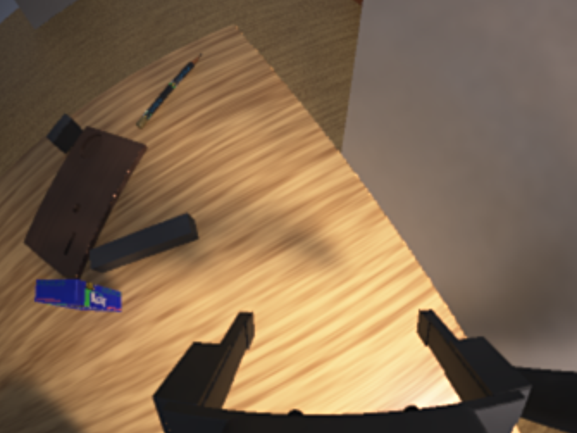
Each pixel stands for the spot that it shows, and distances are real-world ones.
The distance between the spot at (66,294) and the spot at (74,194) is 0.149 m.
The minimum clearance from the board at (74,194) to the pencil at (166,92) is 0.018 m.
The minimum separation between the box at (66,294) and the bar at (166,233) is 0.018 m.
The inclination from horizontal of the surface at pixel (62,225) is 0°.
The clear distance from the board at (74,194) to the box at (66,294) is 0.010 m.
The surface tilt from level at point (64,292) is 0°.
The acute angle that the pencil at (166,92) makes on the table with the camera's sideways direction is 62°.
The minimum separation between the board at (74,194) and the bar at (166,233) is 0.014 m.
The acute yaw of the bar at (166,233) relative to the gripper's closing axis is 19°.
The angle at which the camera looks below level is 69°.
